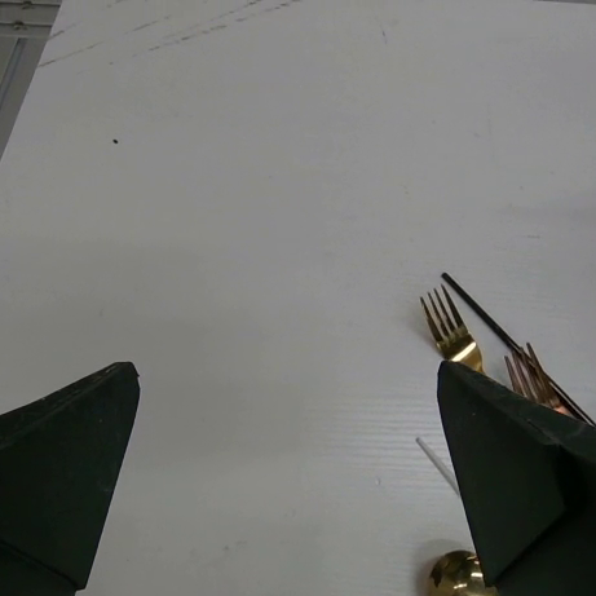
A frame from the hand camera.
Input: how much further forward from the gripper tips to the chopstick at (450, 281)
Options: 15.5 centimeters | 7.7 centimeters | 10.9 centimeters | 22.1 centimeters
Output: 15.5 centimeters
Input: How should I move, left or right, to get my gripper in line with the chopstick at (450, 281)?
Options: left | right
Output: right
